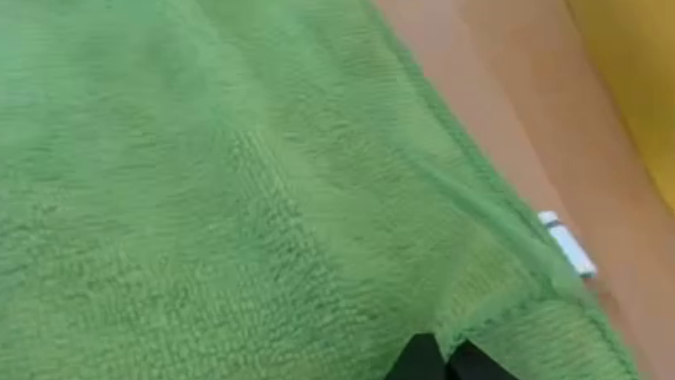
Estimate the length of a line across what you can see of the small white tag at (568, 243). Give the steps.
True size: about 2.3 cm
Edge pixels: (545, 211), (592, 277)
Size in the image = sqrt((592 - 545)^2 + (277 - 211)^2) = 81 px
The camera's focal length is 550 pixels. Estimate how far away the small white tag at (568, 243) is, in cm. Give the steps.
Distance from the camera = focal length * true size / size in the image = 550 * 2.3 / 81 = 15.6 cm
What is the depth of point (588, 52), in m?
0.219
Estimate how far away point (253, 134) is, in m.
0.144
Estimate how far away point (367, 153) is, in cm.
15.3
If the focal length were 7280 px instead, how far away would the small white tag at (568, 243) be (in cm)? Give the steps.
Distance from the camera = focal length * true size / size in the image = 7280 * 2.3 / 81 = 206.7 cm
